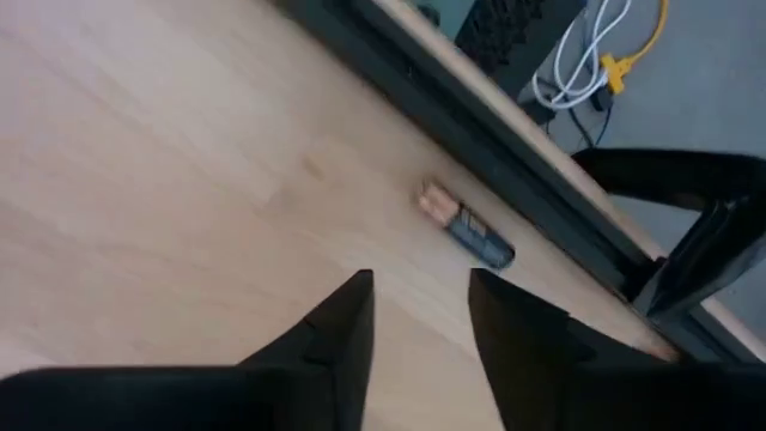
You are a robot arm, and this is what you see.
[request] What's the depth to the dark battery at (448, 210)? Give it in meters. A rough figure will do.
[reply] 0.15 m
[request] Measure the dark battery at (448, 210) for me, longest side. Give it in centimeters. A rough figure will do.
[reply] 5 cm
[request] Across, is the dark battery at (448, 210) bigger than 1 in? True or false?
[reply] false
